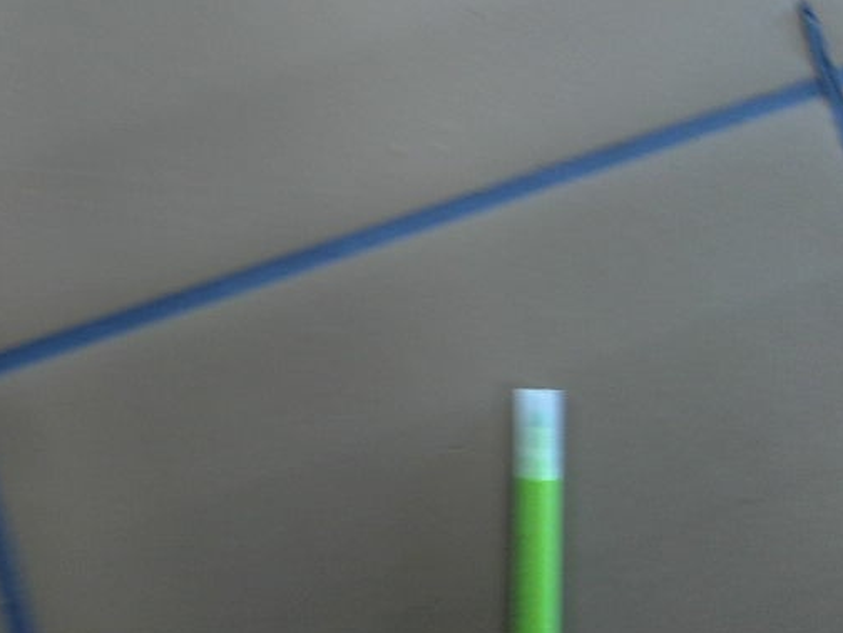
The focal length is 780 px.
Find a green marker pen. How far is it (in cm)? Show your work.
Pixel: (537, 550)
Edge pixels: (511, 528), (562, 529)
Span in the image = sqrt((562 - 511)^2 + (529 - 528)^2) = 51 px
Physical span ≈ 2.2 cm
Depth = focal length * physical span / span in the image = 780 * 2.2 / 51 = 33.6 cm
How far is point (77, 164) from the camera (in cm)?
33.9
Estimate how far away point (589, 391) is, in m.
0.335
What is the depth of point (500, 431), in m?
0.333
